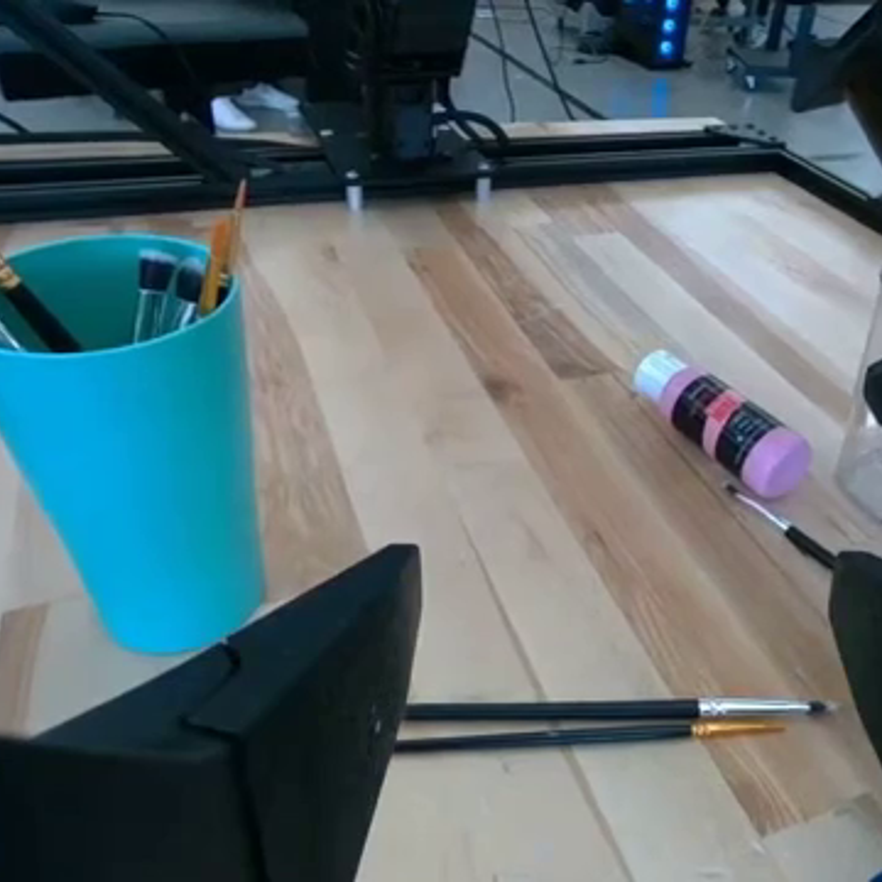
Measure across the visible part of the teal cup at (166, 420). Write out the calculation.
True span ~ 7.0 cm
Edges: (33, 491), (247, 378)
Span in pixels = sqrt((247 - 33)**2 + (491 - 378)**2) = 242 px
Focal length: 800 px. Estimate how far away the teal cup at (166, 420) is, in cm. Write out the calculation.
Depth = focal length * true span / span in pixels = 800 * 7.0 / 242 = 23.1 cm
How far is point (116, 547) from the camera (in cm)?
24.9
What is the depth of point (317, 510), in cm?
35.0
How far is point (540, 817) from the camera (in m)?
0.249
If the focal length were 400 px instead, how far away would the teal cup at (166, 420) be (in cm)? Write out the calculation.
Depth = focal length * true span / span in pixels = 400 * 7.0 / 242 = 11.6 cm
